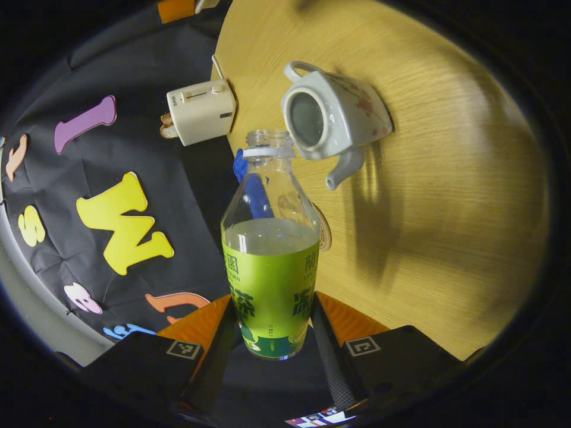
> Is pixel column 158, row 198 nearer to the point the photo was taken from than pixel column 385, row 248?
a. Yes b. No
b
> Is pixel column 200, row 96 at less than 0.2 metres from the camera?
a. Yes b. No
b
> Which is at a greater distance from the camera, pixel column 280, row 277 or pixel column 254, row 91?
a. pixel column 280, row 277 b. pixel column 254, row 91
b
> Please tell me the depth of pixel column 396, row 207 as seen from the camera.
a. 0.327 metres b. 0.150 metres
b
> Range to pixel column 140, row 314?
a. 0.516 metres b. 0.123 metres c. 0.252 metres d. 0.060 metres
a
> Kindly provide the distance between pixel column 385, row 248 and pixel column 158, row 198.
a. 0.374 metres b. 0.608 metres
b
